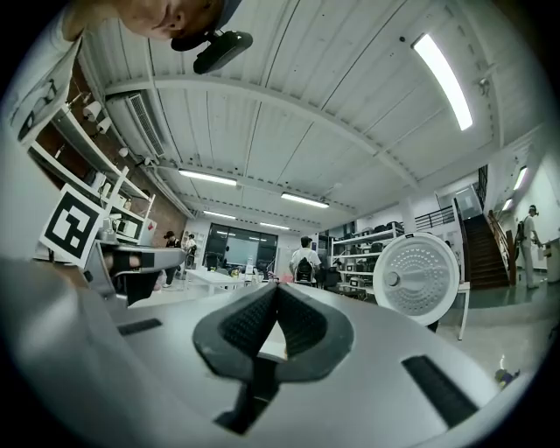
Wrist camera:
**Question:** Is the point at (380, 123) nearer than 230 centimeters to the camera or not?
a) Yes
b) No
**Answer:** a

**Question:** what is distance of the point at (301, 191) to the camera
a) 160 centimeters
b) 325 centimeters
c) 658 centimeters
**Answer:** b

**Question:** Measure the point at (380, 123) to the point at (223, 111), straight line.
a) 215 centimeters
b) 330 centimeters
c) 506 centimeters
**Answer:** a

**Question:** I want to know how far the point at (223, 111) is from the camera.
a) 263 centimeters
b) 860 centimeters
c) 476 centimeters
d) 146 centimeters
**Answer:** d

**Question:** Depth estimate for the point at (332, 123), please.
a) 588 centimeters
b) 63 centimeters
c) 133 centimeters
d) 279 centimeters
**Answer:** c

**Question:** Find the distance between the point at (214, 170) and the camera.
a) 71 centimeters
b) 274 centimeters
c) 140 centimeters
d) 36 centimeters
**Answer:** b

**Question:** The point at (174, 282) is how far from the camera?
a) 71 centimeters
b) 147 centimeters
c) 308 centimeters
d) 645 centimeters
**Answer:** c

